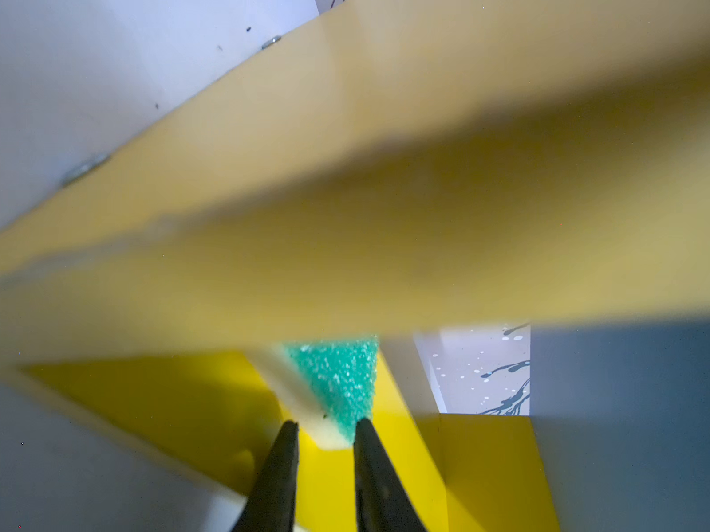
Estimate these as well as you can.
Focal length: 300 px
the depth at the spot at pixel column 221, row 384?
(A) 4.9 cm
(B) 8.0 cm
B
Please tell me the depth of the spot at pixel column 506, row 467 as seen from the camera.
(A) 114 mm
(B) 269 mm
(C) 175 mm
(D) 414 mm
D
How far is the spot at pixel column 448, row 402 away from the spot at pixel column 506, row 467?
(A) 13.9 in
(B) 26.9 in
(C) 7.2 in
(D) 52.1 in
A
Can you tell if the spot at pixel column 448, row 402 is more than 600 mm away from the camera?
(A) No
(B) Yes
B
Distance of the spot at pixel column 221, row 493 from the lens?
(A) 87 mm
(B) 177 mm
A
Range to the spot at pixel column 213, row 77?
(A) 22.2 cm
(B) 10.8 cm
B
